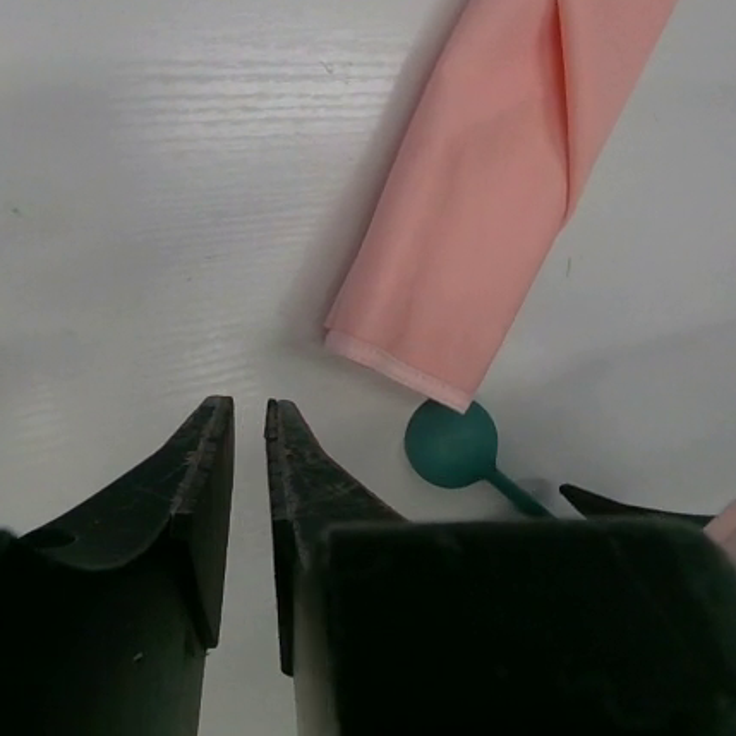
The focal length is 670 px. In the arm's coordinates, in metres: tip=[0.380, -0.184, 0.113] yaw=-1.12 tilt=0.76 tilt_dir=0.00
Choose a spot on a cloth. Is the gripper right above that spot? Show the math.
Cloth: at (548, 52)
Going straight down, the gripper lands at: (150, 327)
Gap right in the image ≈ 0.155 m
Gap up in the image ≈ 0.099 m
Image right, in the arm's axes = (cos(yaw), sin(yaw)) = (cos(-1.12), sin(-1.12)) = (0.436, -0.900)
Image up, in the arm's axes = (-sin(yaw), cos(yaw)) = (0.900, 0.436)
Move = gap right × image right + gap up × image up = 0.155 × (0.436, -0.900) + 0.099 × (0.900, 0.436) = (0.157, -0.096) m
Target = tip + move = (0.380, -0.184) + (0.157, -0.096) = (0.537, -0.280) m
Length of the move = √(0.157² + (-0.096)²) = 0.184 m
Lined up (within 0.02 m)? 0.184 ≥ 0.02, so no
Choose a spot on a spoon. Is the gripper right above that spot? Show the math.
Spoon: at (452, 446)
Going straight down, the gripper lands at: (150, 327)
Gap right in the image ≈ 0.135 m
Gap up in the image ≈ -0.068 m
Image right, in the arm's axes = (cos(yaw), sin(yaw)) = (cos(-1.12), sin(-1.12)) = (0.436, -0.900)
Image up, in the arm's axes = (-sin(yaw), cos(yaw)) = (0.900, 0.436)
Move = gap right × image right + gap up × image up = 0.135 × (0.436, -0.900) + (-0.068) × (0.900, 0.436) = (-0.002, -0.151) m
Target = tip + move = (0.380, -0.184) + (-0.002, -0.151) = (0.378, -0.335) m
Length of the move = √((-0.002)² + (-0.151)²) = 0.151 m
Lined up (within 0.02 m)? 0.151 ≥ 0.02, so no
